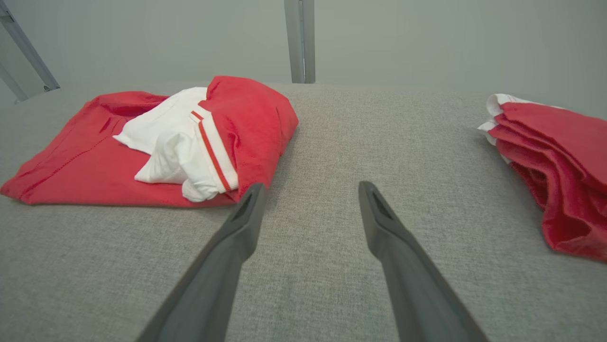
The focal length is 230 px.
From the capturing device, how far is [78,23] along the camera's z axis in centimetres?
71.0

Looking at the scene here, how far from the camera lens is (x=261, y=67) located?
70.0cm

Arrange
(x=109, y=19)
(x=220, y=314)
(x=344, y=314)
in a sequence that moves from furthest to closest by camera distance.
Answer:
(x=109, y=19)
(x=344, y=314)
(x=220, y=314)

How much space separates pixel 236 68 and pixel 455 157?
26.37 inches

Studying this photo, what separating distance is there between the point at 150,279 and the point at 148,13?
799 millimetres

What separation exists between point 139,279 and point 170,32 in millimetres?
764

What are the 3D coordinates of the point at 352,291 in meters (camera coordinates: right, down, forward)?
(0.030, 0.075, 0.142)

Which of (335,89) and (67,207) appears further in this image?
(335,89)

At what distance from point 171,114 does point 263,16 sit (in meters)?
0.483

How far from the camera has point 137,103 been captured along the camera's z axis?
295 millimetres

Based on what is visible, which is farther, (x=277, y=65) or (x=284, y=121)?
(x=277, y=65)

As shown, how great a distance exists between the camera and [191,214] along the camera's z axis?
0.610 ft

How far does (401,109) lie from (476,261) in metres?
0.202

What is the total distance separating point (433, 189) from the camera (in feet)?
0.636

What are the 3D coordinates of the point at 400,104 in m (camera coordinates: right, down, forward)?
(0.132, -0.087, 0.313)

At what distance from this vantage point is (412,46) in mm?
596

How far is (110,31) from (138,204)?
83.5cm

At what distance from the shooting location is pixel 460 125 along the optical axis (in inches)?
10.45

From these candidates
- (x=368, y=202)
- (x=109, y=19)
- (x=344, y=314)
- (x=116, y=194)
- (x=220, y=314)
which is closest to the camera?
(x=220, y=314)

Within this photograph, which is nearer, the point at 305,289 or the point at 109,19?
the point at 305,289

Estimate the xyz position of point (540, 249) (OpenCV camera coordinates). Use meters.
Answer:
(0.164, 0.055, 0.153)

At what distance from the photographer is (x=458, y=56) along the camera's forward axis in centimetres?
58.8

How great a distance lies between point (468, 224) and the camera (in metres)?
0.169
